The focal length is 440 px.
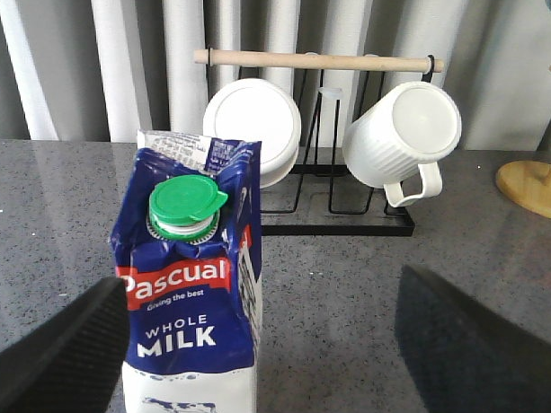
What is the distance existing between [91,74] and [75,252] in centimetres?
26.6

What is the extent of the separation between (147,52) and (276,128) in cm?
27.2

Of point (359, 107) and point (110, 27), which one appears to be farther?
point (359, 107)

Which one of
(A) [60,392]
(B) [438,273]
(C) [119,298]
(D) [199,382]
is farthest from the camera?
(B) [438,273]

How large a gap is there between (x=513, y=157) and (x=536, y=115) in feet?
0.221

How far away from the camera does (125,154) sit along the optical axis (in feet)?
1.929

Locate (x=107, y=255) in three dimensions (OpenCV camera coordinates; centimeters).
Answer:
(-16.3, 4.7, 43.3)

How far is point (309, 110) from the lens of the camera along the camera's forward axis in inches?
22.98

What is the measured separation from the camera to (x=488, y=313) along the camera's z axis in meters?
0.082

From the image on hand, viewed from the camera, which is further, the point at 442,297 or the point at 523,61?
the point at 523,61

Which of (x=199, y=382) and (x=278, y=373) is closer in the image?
(x=199, y=382)

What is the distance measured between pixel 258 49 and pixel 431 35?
221 millimetres

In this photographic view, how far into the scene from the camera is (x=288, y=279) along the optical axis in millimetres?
422

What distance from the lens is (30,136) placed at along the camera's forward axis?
622mm

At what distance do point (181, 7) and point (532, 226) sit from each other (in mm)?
477

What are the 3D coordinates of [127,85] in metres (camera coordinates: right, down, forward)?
(-0.188, -0.154, 0.556)

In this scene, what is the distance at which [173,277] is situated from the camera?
0.635ft

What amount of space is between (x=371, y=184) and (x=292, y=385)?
0.217 metres

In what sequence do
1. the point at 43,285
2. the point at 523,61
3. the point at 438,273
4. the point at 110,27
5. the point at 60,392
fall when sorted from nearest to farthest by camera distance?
1. the point at 60,392
2. the point at 43,285
3. the point at 438,273
4. the point at 110,27
5. the point at 523,61

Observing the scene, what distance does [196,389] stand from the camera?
22.4 centimetres

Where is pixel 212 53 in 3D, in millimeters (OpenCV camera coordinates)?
(-60, -145, 413)

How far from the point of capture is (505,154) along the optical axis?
0.663m

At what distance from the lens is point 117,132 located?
604 millimetres
